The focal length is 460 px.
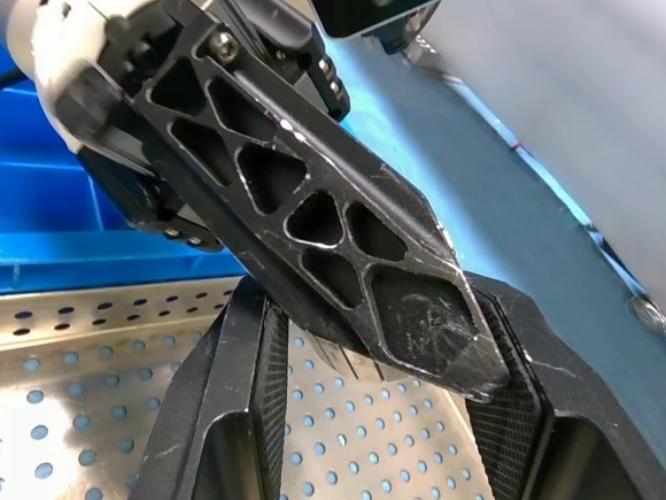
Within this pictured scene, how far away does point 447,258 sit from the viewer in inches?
2.69

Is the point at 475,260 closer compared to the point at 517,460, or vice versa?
the point at 517,460

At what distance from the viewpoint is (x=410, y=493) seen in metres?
0.248

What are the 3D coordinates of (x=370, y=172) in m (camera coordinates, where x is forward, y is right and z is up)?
(0.071, 0.006, 0.012)

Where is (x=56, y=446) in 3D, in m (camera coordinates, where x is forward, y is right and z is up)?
(0.179, -0.111, -0.079)

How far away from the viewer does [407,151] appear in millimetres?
496

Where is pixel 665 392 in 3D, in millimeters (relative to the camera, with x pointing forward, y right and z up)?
(462, 331, -142)

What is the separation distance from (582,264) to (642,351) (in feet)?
0.360

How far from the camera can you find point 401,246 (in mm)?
69

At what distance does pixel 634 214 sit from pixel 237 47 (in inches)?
23.42

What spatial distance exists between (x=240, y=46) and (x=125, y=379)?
0.590 ft

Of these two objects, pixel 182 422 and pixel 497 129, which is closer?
pixel 182 422

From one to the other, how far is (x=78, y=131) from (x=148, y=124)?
17mm

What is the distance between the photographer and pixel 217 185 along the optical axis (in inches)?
2.96

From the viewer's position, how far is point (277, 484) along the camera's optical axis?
69 mm

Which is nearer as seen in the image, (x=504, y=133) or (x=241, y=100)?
(x=241, y=100)

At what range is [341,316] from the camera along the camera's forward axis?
2.81 inches

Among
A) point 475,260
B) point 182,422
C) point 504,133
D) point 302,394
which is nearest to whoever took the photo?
point 182,422

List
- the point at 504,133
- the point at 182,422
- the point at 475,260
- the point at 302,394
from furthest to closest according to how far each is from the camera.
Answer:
the point at 504,133
the point at 475,260
the point at 302,394
the point at 182,422

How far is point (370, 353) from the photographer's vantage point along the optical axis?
7.0cm

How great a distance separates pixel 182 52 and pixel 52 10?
0.140ft

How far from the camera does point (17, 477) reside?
0.168m

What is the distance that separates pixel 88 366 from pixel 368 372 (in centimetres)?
17.9
